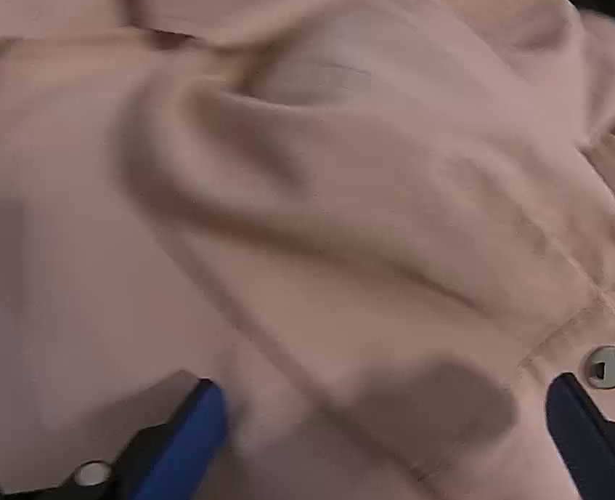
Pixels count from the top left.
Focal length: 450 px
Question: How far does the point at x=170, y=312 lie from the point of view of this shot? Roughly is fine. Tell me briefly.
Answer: Estimated at 11 cm.

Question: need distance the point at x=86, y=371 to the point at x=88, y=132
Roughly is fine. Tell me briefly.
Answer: Around 8 cm, point to point.

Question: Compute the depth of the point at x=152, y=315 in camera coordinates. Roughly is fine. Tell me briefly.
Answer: About 11 cm from the camera.

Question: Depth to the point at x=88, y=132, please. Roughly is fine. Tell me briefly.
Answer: Roughly 13 cm from the viewpoint.

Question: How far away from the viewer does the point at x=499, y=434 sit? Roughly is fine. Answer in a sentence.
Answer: The camera is 10 cm from the point at x=499, y=434.

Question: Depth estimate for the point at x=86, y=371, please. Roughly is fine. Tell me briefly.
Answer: Somewhere near 10 cm.

